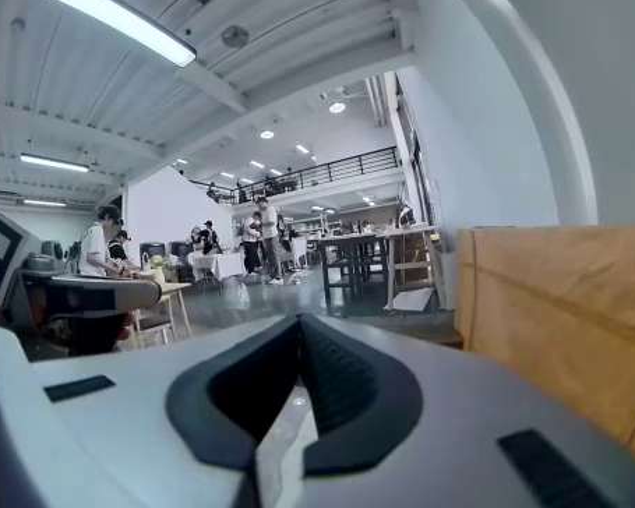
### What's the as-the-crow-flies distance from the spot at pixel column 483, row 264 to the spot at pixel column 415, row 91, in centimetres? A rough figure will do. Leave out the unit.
216

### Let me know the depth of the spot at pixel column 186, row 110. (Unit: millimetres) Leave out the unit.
2023

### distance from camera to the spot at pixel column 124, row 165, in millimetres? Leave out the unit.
3021

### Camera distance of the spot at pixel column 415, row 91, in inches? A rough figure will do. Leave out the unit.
77

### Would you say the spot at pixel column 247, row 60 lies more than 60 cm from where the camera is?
Yep.

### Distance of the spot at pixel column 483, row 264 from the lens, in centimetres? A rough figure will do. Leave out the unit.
112

